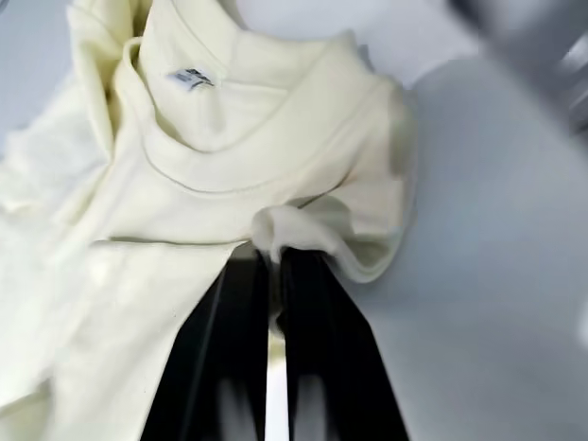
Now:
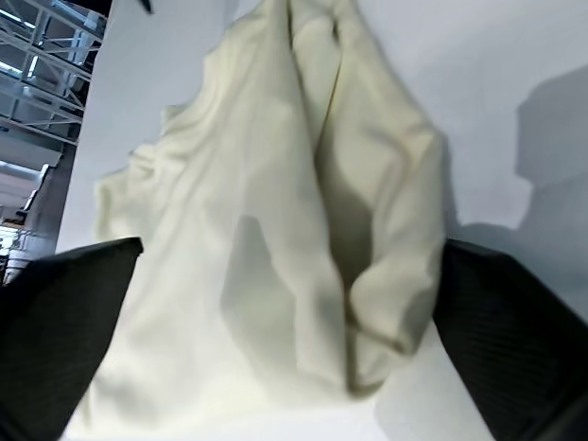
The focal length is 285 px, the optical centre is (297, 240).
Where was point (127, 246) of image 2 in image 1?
on the gripper
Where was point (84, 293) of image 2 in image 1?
on the gripper
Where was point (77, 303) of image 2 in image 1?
on the gripper
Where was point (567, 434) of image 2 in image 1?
on the gripper
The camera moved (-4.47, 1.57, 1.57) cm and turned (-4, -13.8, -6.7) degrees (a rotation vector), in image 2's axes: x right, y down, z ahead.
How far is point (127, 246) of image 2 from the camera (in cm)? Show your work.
Same point in image 1: it moves with the camera, so can't triangulate
Depth by eye ~ 9.3 cm
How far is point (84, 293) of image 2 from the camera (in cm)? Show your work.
Same point in image 1: it moves with the camera, so can't triangulate
Depth by eye ~ 7.1 cm
